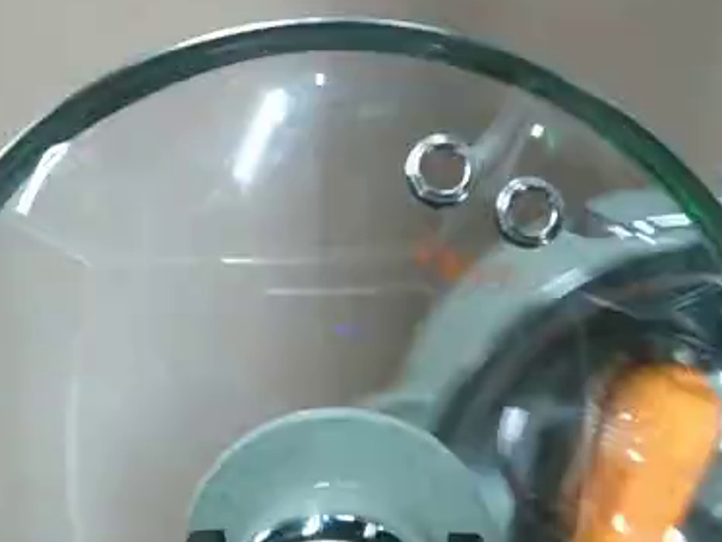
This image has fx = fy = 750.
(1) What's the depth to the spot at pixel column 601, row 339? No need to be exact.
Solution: About 26cm.
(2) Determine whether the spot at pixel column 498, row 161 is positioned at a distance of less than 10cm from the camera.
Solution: Nope.
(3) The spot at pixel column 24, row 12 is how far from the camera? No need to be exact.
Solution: About 40cm.
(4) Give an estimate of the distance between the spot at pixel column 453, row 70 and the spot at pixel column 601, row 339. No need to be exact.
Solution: About 11cm.
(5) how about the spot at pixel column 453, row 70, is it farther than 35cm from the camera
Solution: Nope.
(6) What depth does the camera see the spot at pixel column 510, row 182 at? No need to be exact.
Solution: About 23cm.
